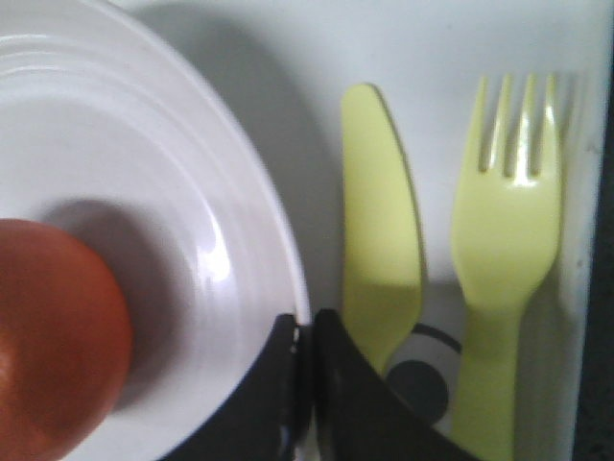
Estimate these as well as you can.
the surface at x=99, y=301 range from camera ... 0.133 m
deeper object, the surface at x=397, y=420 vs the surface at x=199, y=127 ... the surface at x=199, y=127
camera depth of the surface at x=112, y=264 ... 0.149 m
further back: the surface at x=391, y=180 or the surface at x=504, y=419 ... the surface at x=391, y=180
